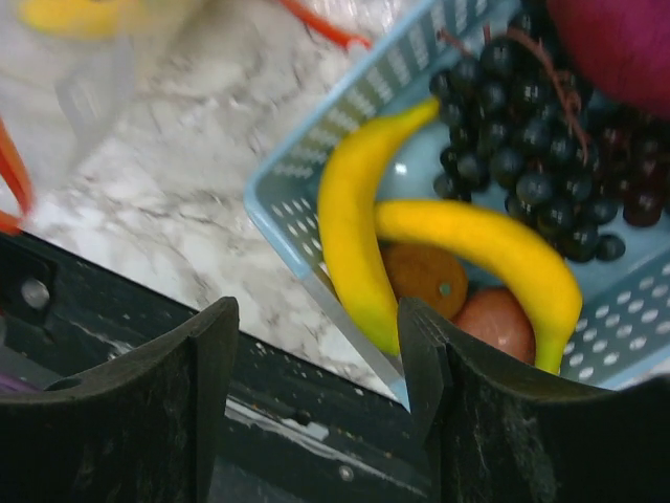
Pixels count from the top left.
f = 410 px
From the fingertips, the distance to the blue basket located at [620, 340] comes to 181 millimetres.
